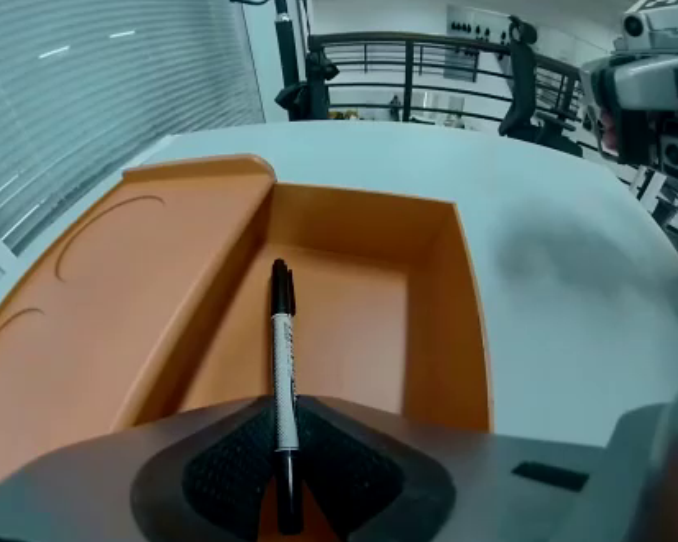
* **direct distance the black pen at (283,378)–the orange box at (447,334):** 8.1 cm.
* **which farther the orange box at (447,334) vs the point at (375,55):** The point at (375,55).
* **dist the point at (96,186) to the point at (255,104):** 83.3 cm.
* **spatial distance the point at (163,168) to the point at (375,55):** 408.5 cm.
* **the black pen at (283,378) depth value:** 11.1 cm.
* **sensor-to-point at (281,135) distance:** 39.9 cm.
